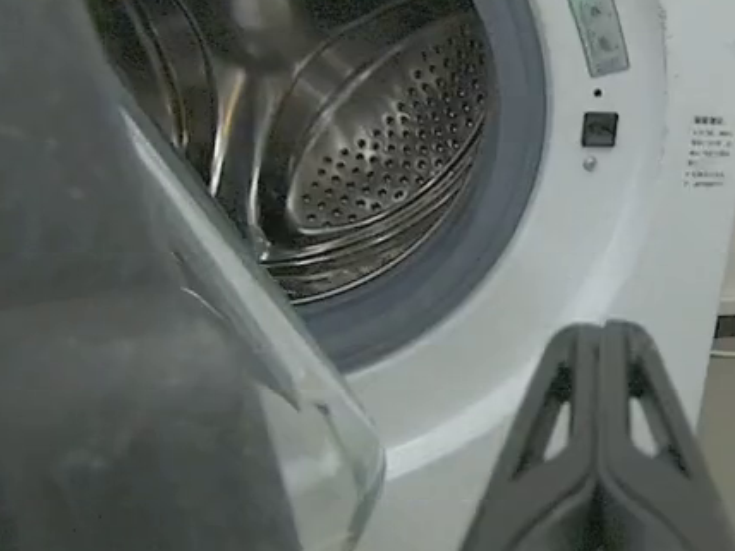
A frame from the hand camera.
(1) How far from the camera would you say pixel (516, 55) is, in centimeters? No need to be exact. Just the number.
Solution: 48
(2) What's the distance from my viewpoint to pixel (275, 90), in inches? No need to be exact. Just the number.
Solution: 34
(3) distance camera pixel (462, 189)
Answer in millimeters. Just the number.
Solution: 535
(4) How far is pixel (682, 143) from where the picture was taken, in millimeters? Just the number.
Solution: 486
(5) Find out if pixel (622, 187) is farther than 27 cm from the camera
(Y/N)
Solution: Y
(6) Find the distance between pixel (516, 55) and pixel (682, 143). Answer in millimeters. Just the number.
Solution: 114
